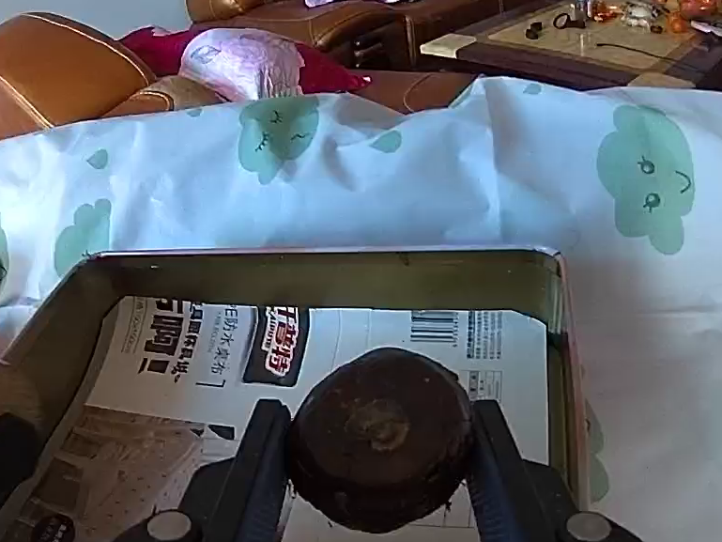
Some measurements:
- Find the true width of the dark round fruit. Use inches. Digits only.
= 1.4
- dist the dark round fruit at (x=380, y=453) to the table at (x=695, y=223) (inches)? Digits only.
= 7.3
